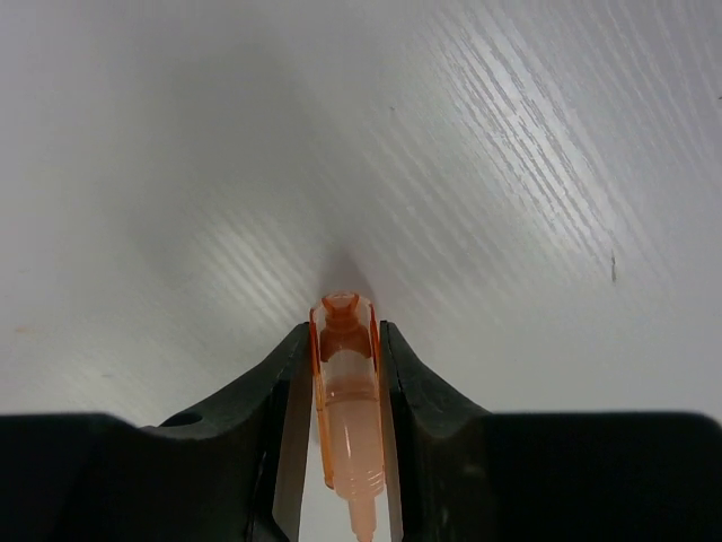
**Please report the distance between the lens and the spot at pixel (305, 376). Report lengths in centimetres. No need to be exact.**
The depth is 12 centimetres.

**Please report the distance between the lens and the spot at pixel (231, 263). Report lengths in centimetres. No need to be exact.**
The depth is 16 centimetres.

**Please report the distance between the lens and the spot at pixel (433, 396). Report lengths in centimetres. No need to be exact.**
The depth is 8 centimetres.

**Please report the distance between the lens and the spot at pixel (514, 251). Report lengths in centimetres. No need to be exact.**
The depth is 15 centimetres.

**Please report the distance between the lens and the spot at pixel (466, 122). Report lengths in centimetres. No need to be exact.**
The depth is 14 centimetres.

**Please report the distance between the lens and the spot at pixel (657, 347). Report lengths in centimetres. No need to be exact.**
The depth is 16 centimetres.

